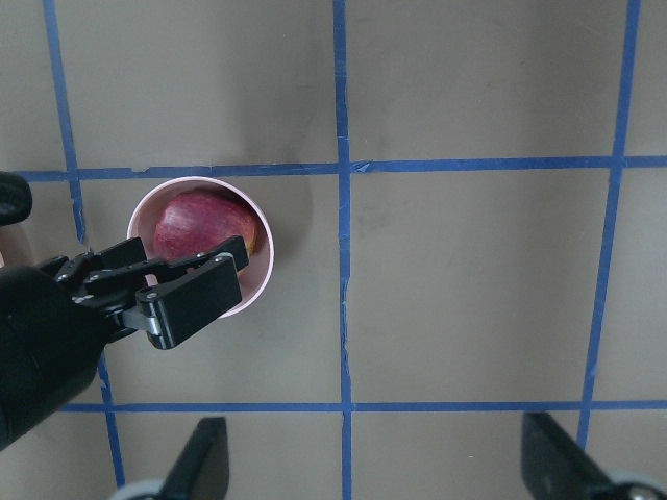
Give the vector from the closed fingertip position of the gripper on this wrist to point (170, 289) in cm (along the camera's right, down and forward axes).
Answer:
(-9.9, -3.8, 9.4)

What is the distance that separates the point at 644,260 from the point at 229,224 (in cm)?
36.7

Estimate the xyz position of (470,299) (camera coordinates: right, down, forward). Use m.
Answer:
(0.126, 0.044, 0.449)

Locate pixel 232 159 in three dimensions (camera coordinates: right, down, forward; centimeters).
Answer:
(-8.9, -8.1, 42.5)

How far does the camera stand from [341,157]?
421 millimetres

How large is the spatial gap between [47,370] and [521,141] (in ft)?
1.240

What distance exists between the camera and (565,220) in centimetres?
42.8

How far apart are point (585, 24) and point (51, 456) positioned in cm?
65.3

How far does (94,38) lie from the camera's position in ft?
1.322

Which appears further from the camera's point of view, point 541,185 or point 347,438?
point 347,438

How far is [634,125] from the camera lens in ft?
1.331

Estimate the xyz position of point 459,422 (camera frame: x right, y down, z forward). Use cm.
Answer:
(12.4, 17.0, 48.2)

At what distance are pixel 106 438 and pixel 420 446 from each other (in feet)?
1.062

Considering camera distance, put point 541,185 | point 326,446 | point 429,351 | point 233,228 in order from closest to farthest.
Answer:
point 233,228 → point 541,185 → point 429,351 → point 326,446

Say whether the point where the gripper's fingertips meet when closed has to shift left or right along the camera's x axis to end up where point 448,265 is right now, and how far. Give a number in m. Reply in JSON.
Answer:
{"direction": "right", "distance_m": 0.091}

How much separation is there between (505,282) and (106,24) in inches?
16.18

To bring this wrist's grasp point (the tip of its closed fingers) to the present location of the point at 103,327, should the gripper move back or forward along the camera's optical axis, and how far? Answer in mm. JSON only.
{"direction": "forward", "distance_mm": 84}

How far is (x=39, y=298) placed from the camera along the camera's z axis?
21.9 centimetres

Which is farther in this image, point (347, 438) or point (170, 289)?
point (347, 438)

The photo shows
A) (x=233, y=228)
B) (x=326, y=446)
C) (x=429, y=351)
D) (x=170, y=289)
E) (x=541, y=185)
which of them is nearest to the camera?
(x=170, y=289)

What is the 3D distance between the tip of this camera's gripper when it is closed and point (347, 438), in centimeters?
35.6

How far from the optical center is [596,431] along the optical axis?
480 millimetres

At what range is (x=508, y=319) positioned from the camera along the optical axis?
0.453 m

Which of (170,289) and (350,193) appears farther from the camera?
(350,193)

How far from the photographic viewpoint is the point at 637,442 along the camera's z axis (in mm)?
481

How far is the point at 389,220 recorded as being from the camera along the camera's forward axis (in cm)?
43.3

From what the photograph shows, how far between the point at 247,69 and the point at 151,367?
29.8 cm
